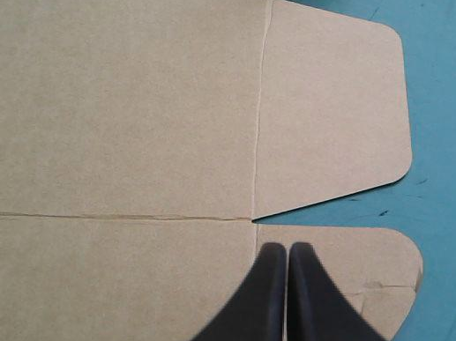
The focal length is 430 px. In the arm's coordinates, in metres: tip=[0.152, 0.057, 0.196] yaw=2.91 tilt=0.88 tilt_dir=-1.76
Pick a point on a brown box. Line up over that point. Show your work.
Brown box: pixel (133, 100)
Going straight down, the gripper lands at: (291, 334)
Error right in the image ≈ -0.110 m
Error up in the image ≈ 0.147 m
Image right, in the arm's axes = (cos(yaw), sin(yaw)) = (cos(2.91), sin(2.91)) = (-0.973, 0.230)
Image up, in the arm's axes = (-sin(yaw), cos(yaw)) = (-0.230, -0.973)
Move = error right · image right + error up · image up = -0.110 · (-0.973, 0.230) + 0.147 · (-0.230, -0.973) = (0.073, -0.168) m
Goal = tip + move = (0.152, 0.057) + (0.073, -0.168) = (0.225, -0.111) m
Distance to move = √(0.073² + (-0.168)²) = 0.183 m
Lined up before the move (within 0.02 m)? 0.183 ≥ 0.02, so no
